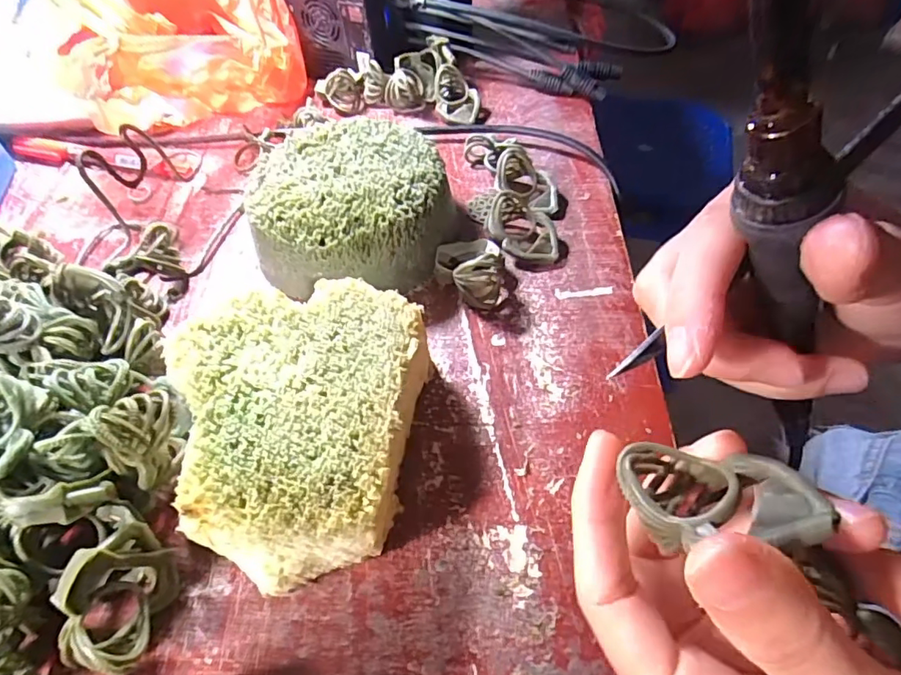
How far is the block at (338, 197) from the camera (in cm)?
28.0
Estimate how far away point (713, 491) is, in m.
0.110
